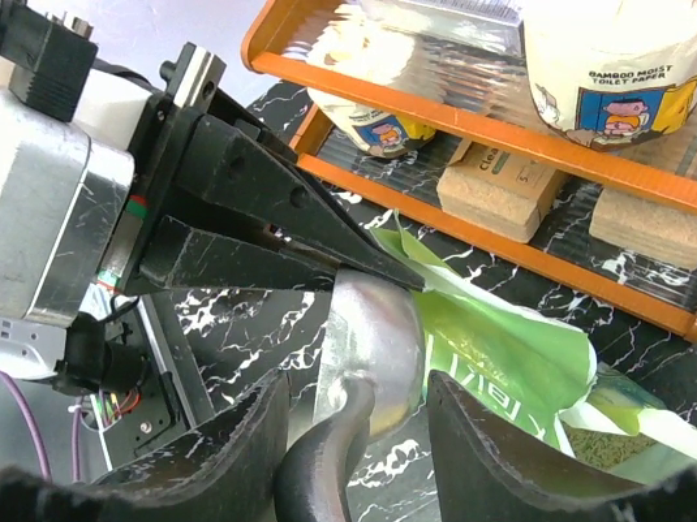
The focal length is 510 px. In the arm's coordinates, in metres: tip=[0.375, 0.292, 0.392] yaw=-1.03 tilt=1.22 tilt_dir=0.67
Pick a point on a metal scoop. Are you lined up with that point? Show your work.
Metal scoop: pixel (369, 384)
Where the gripper would land if lowered vertically: (380, 394)
Error right in the picture ≈ -0.009 m
Error up in the picture ≈ 0.005 m
Picture right, in the arm's axes = (cos(yaw), sin(yaw)) = (cos(-1.03), sin(-1.03)) = (0.515, -0.857)
Picture up, in the arm's axes = (-sin(yaw), cos(yaw)) = (0.857, 0.515)
Move = error right · picture right + error up · picture up = -0.009 · (0.515, -0.857) + 0.005 · (0.857, 0.515) = (0.000, 0.010) m
Goal = tip + move = (0.375, 0.292) + (0.000, 0.010) = (0.375, 0.302) m
Distance to move = √(0.000² + 0.010²) = 0.010 m
Lined up (within 0.02 m)? 0.010 < 0.02, so yes
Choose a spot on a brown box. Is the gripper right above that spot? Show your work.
Brown box: pixel (490, 188)
Where the gripper would land if lowered vertically: (380, 394)
Error right in the picture ≈ 0.018 m
Error up in the picture ≈ 0.241 m
Picture right, in the arm's axes = (cos(yaw), sin(yaw)) = (cos(-1.03), sin(-1.03)) = (0.515, -0.857)
Picture up, in the arm's axes = (-sin(yaw), cos(yaw)) = (0.857, 0.515)
Move = error right · picture right + error up · picture up = 0.018 · (0.515, -0.857) + 0.241 · (0.857, 0.515) = (0.216, 0.109) m
Goal = tip + move = (0.375, 0.292) + (0.216, 0.109) = (0.591, 0.401) m
Distance to move = √(0.216² + 0.109²) = 0.242 m
Lined up (within 0.02 m)? 0.242 ≥ 0.02, so no
